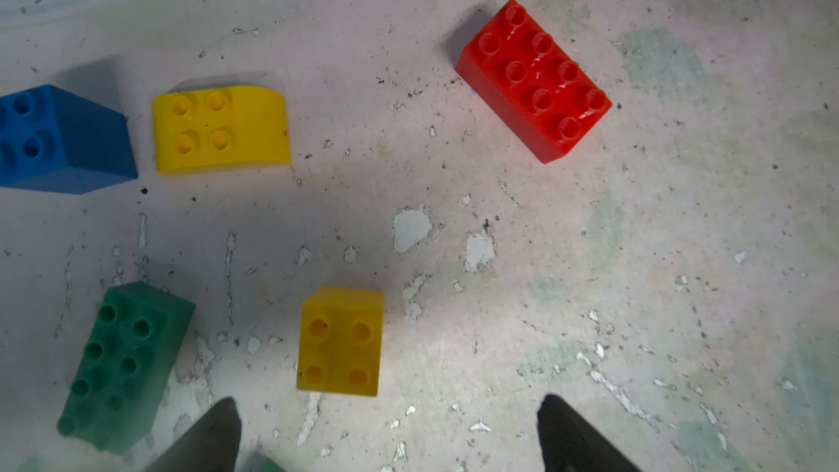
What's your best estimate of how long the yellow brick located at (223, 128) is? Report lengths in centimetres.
6.0 cm
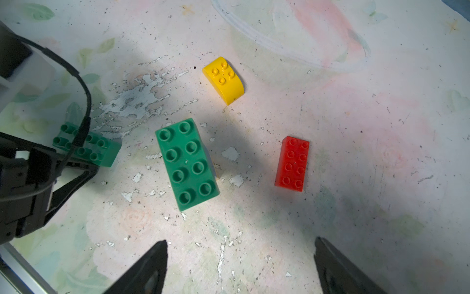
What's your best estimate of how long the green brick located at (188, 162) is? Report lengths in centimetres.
6.2 cm
